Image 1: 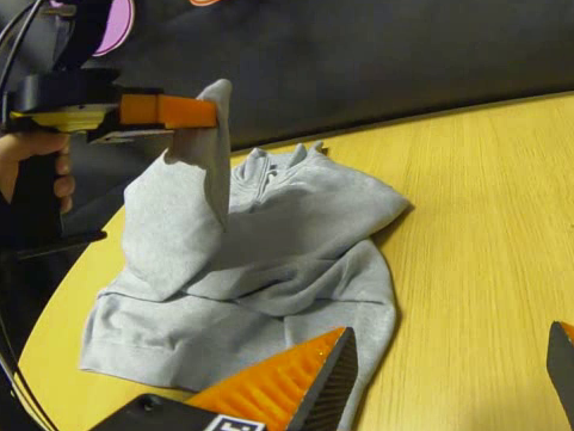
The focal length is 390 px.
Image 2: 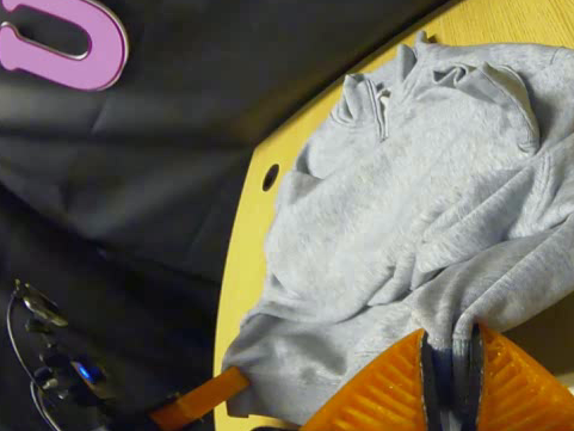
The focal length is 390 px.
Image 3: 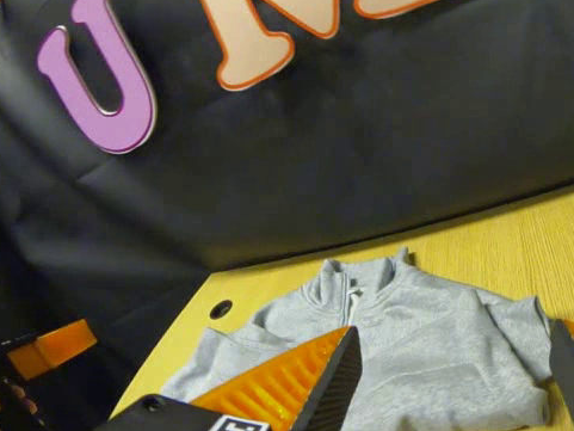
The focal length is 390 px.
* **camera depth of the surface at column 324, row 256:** 67.8 centimetres
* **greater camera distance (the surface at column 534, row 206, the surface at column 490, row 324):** the surface at column 534, row 206
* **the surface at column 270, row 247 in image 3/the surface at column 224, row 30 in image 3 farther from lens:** the surface at column 270, row 247 in image 3
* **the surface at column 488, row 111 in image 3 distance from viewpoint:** 40.9 centimetres
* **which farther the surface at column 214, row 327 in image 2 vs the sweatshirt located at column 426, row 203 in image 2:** the surface at column 214, row 327 in image 2
